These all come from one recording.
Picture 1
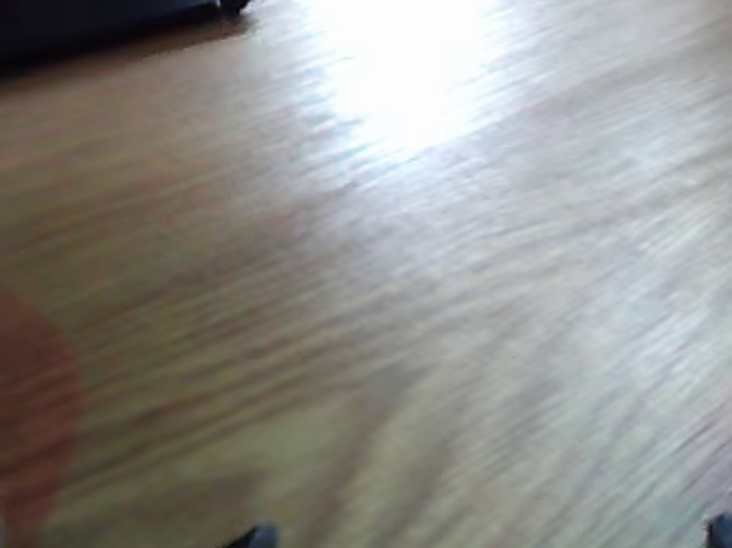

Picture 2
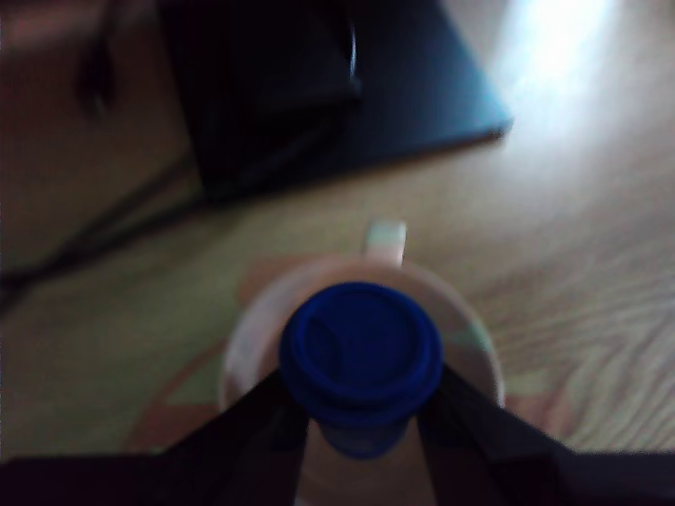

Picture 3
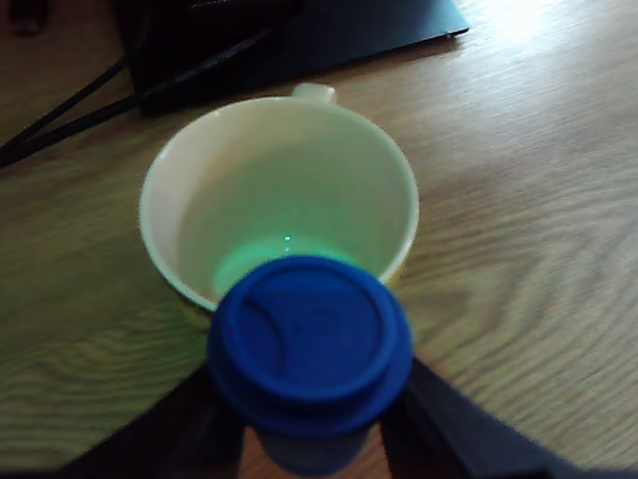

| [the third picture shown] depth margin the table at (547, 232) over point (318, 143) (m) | 0.057 |
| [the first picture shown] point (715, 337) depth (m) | 0.180 |
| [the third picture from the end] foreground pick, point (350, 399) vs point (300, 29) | point (350, 399) |
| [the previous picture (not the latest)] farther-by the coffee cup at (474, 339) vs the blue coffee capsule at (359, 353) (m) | 0.055 |
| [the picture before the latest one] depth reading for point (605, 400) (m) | 0.213 |
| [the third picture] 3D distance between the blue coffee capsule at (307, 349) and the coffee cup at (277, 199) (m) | 0.136 |
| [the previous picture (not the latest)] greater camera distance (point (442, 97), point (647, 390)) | point (442, 97) |
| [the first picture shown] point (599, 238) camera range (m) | 0.202 |
